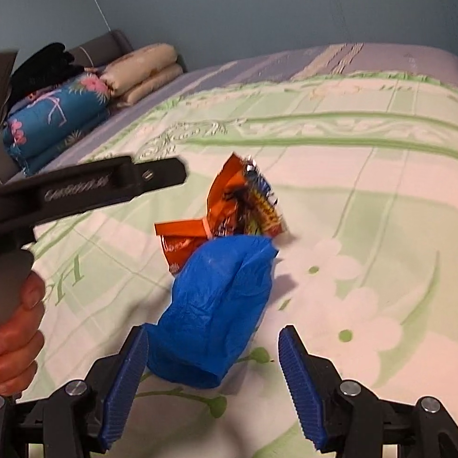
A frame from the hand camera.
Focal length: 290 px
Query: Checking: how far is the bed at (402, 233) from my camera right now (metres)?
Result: About 0.192 metres.
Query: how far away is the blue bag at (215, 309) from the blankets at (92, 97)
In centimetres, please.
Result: Around 157.8 centimetres.
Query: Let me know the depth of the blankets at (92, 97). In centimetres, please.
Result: Roughly 131.2 centimetres from the viewpoint.
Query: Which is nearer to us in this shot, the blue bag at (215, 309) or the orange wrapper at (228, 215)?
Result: It looks like the blue bag is nearer.
